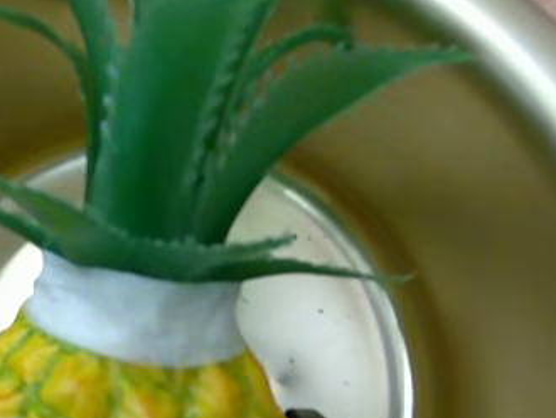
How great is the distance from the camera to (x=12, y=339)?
93 mm

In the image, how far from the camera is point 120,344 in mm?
89

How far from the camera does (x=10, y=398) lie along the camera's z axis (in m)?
0.09

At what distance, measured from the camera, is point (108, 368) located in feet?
0.29

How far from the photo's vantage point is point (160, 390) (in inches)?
3.44

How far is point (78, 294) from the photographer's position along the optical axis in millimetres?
90

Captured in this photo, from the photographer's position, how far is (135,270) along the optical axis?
0.09 metres

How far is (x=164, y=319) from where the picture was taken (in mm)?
90

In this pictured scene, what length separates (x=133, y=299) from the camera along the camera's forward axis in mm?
89
